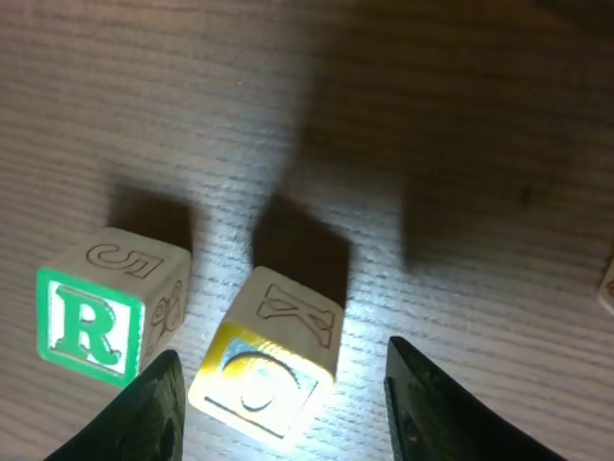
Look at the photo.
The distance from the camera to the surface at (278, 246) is 12 centimeters.
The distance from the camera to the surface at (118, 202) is 12 centimeters.
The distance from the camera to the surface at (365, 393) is 13 centimeters.
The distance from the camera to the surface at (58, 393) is 15 centimeters.
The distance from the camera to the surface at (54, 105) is 11 centimeters.
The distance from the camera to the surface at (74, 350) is 10 centimeters.
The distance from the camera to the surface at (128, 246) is 12 centimeters.
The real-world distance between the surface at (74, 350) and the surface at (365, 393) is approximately 9 centimeters.
